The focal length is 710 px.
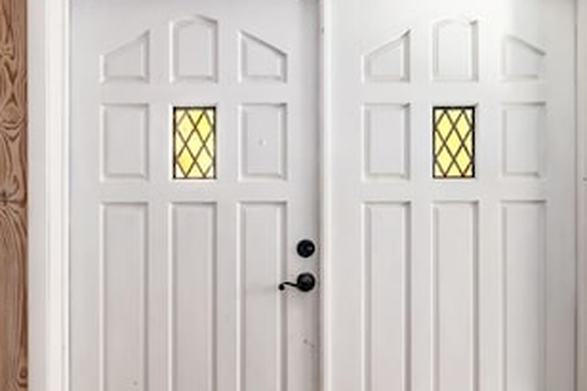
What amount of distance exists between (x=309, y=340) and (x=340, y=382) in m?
0.18

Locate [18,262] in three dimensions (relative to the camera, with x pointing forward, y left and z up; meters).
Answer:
(2.41, 0.92, -0.23)

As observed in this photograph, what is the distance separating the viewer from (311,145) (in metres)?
2.50

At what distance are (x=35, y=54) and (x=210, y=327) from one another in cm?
108

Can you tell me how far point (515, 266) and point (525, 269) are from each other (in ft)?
0.12

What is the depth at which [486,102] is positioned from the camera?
8.17 ft

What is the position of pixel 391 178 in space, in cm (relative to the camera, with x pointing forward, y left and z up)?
(250, -35, 6)

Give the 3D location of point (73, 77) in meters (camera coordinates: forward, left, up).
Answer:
(2.54, 0.76, 0.41)

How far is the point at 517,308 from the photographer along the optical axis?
96.3 inches

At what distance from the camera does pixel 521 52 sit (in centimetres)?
250

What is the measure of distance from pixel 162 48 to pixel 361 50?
2.28 ft

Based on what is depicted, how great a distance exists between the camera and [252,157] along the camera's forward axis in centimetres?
251

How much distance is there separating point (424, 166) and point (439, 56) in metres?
0.39

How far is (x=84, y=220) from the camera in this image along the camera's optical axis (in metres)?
2.51

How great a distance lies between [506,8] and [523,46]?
0.48ft

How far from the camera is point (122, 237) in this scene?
8.22 ft

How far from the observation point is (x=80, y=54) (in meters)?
2.54

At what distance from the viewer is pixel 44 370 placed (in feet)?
7.76
